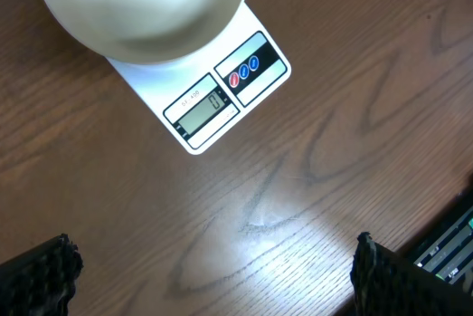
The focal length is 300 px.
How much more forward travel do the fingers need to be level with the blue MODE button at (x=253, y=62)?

264 mm

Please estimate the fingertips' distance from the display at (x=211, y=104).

242 mm

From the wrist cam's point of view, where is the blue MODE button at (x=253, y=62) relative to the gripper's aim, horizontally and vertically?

right 38 mm, then up 19 mm

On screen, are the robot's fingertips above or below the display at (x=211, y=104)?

below

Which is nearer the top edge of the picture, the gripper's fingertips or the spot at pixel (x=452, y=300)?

the gripper's fingertips

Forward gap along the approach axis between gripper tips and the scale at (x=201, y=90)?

244 mm

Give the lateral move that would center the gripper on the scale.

left 19 mm

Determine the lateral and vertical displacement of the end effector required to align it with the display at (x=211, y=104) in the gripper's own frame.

left 9 mm, then down 22 mm

